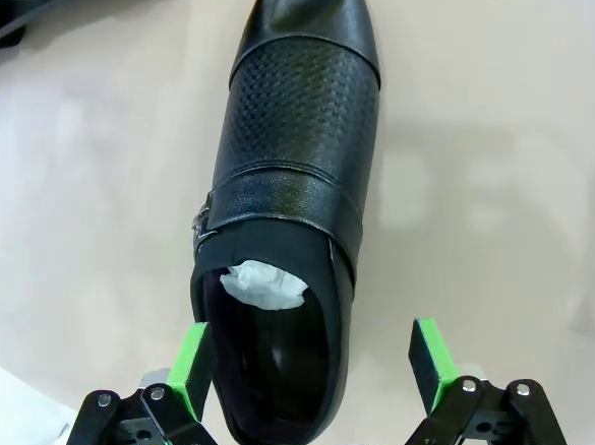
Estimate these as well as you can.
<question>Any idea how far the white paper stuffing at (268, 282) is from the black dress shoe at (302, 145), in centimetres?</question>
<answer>5.7</answer>
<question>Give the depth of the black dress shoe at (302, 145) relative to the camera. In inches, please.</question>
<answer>5.9</answer>
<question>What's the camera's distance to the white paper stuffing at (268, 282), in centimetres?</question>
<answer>14.8</answer>
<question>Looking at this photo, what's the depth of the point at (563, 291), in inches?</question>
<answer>7.4</answer>
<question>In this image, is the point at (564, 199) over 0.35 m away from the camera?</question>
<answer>No.</answer>
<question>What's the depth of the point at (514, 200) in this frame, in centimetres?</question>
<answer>19.0</answer>
